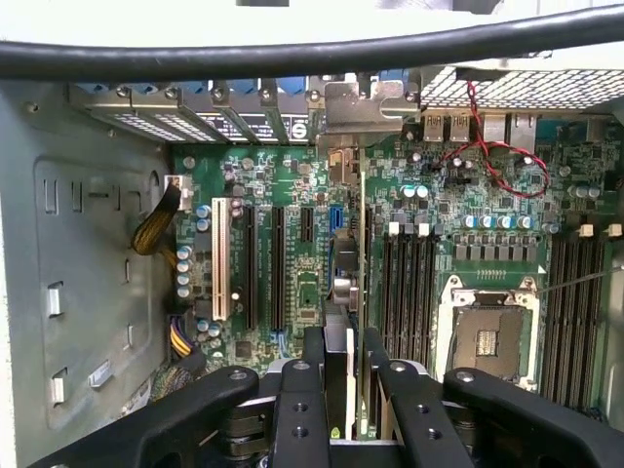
In three-dimensional space, how far apart are the point at (603,362) and the point at (418,154)?
Answer:
214 mm
What's the camera's distance to the point at (119,270)?
Answer:
214 mm
From where the camera sits, does the point at (322,197) lie nearer than the point at (389,422)?
Answer:
no
Depth reading at the point at (603,362)?
Answer:
288 mm
Depth estimate for the point at (516,314), please.
Answer:
282 mm
What distance is the point at (418,154) from the camera at?
Answer:
261 mm
If you measured straight from the point at (224,117) to the point at (322,197) with a ruler, what would you get?
Answer:
105 mm
